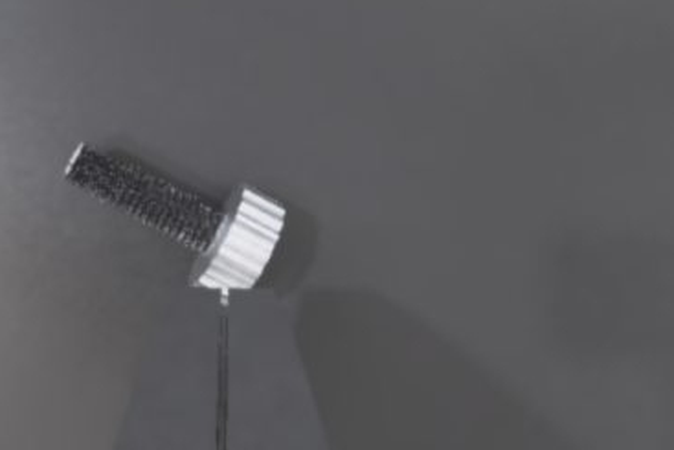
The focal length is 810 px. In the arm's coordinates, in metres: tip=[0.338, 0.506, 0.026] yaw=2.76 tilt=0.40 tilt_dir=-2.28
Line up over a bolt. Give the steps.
Bolt: pixel (215, 234)
Where the gripper would land: (204, 287)
Offset right in the picture ≈ 0.002 m
Offset up in the picture ≈ 0.011 m
Picture right, in the arm's axes = (cos(yaw), sin(yaw)) = (cos(2.76), sin(2.76)) = (-0.928, 0.372)
Picture up, in the arm's axes = (-sin(yaw), cos(yaw)) = (-0.372, -0.928)
Move = offset right × picture right + offset up × picture up = 0.002 × (-0.928, 0.372) + 0.011 × (-0.372, -0.928) = (-0.006, -0.009) m
Goal = tip + move = (0.338, 0.506) + (-0.006, -0.009) = (0.332, 0.497) m
Distance to move = √((-0.006)² + (-0.009)²) = 0.011 m
Lined up before moving (within 0.02 m)? 0.011 < 0.02, so yes
